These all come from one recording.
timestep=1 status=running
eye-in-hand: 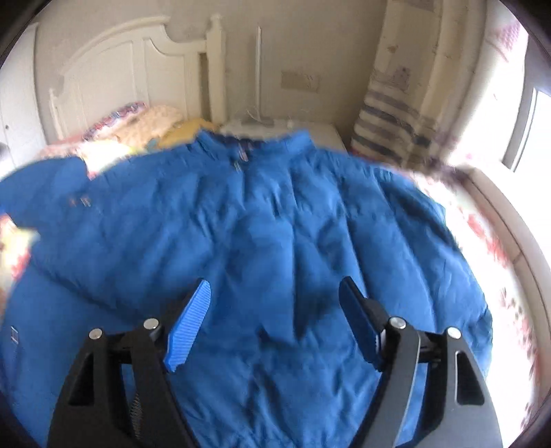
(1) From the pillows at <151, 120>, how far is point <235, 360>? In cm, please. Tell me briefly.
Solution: 99.5cm
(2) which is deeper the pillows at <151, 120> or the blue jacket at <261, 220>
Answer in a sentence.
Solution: That would be the pillows.
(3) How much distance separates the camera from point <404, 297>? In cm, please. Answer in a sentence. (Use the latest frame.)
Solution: It's about 12.5cm away.
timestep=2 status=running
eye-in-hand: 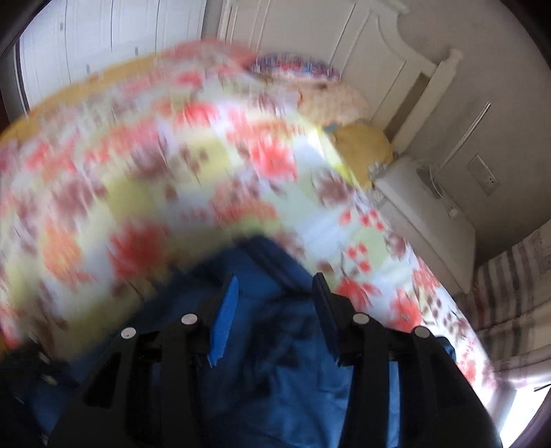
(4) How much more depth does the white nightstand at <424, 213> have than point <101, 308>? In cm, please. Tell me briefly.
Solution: Around 43.3cm deeper.
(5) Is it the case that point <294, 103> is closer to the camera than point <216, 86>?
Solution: no
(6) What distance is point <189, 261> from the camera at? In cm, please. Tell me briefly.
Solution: Approximately 20.9cm.
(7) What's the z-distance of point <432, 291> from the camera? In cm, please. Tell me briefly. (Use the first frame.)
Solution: About 12.5cm.
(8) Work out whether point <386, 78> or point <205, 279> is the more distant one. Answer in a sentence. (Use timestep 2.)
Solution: Point <386, 78> is farther.
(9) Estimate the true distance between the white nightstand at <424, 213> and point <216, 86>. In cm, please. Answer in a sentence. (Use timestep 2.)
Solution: The distance is about 69.7cm.
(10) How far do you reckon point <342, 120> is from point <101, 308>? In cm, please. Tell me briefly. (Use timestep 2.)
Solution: Straight line: 84.1cm.
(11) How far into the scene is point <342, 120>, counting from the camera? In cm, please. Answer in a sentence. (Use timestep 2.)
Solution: That's 69.5cm.
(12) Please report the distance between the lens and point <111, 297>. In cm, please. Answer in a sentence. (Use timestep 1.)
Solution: The camera is 12.2cm from point <111, 297>.
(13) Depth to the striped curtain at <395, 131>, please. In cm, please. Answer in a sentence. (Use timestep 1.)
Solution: It's about 59.1cm away.
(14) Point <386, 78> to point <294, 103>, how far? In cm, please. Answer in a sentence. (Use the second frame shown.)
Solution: It comes to 46.9cm.
